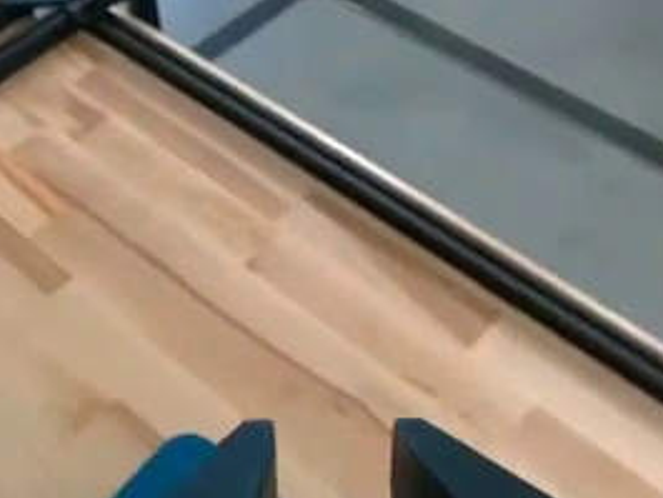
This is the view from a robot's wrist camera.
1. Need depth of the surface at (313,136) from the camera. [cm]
Its depth is about 65.4cm.
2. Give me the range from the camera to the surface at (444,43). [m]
2.108m or so.
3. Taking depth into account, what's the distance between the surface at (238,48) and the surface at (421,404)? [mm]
approx 1681mm
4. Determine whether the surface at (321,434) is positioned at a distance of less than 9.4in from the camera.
no
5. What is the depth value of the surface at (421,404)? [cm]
52.8cm.
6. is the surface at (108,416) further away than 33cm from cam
yes
